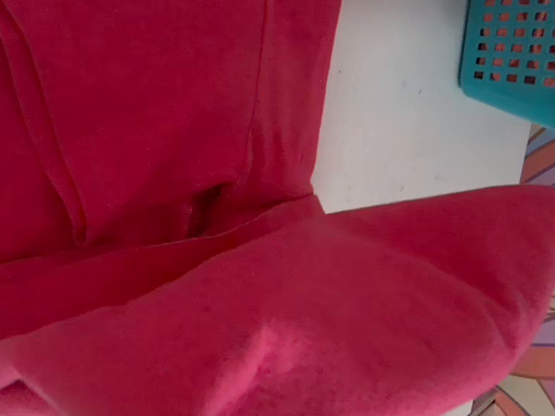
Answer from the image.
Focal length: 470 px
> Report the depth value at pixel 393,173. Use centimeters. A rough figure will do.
41 cm.
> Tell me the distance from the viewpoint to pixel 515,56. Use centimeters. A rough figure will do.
41 cm.
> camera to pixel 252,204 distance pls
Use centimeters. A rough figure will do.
29 cm.
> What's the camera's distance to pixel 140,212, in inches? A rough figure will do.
9 in.
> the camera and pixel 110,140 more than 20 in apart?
No.
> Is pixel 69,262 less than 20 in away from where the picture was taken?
Yes.
